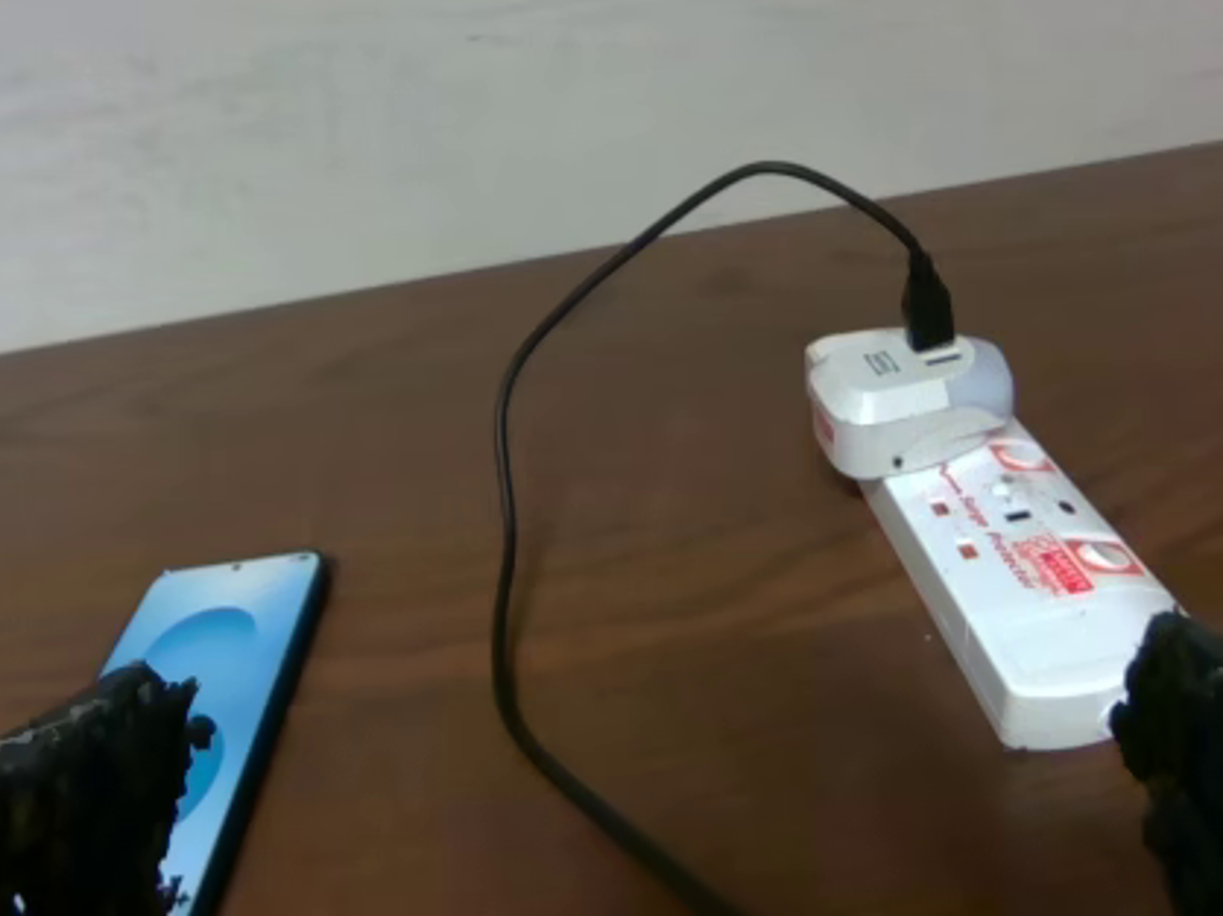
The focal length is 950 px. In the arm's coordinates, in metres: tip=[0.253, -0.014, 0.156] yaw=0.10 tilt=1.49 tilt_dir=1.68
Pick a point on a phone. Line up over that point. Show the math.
Phone: at (223, 624)
Where the gripper would land: below the picture
Offset right in the picture: about -0.166 m
Offset up in the picture: about 0.190 m
Picture right, in the arm's axes = (cos(yaw), sin(yaw)) = (cos(0.10), sin(0.10)) = (0.995, 0.100)
Picture up, in the arm's axes = (-sin(yaw), cos(yaw)) = (-0.100, 0.995)
Move = offset right * picture right + offset up * picture up = -0.166 * (0.995, 0.100) + 0.190 * (-0.100, 0.995) = (-0.184, 0.172) m
Goal = tip + move = (0.253, -0.014) + (-0.184, 0.172) = (0.069, 0.158) m
Length of the move = sqrt((-0.184)^2 + 0.172^2) = 0.252 m
Lined up already (within 0.02 m)? 0.252 >= 0.02, so no
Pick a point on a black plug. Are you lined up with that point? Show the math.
Black plug: at (926, 291)
Where the gripper would land: below the picture
Offset right in the picture: about 0.099 m
Offset up in the picture: about 0.247 m
Picture right, in the arm's axes = (cos(yaw), sin(yaw)) = (cos(0.10), sin(0.10)) = (0.995, 0.100)
Picture up, in the arm's axes = (-sin(yaw), cos(yaw)) = (-0.100, 0.995)
Move = offset right * picture right + offset up * picture up = 0.099 * (0.995, 0.100) + 0.247 * (-0.100, 0.995) = (0.074, 0.256) m
Goal = tip + move = (0.253, -0.014) + (0.074, 0.256) = (0.327, 0.242) m
Length of the move = sqrt(0.074^2 + 0.256^2) = 0.266 m
Lined up (within 0.02 m)? 0.266 >= 0.02, so no
